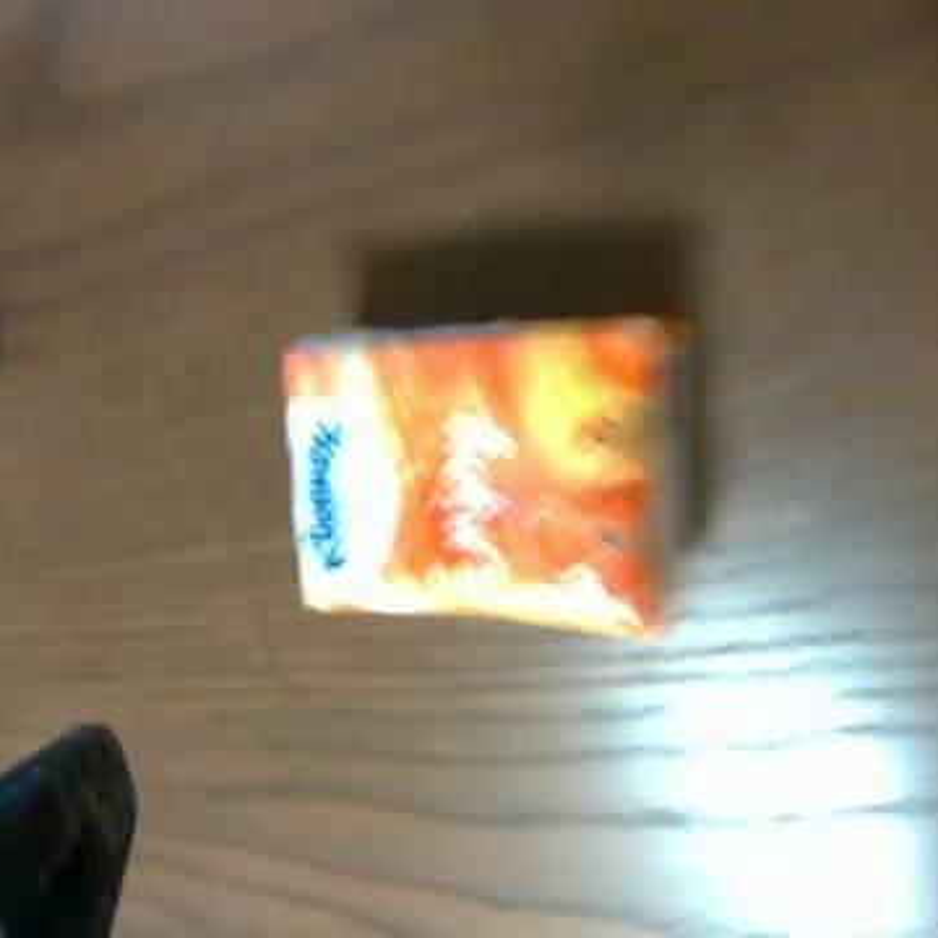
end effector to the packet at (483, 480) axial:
0.063 meters
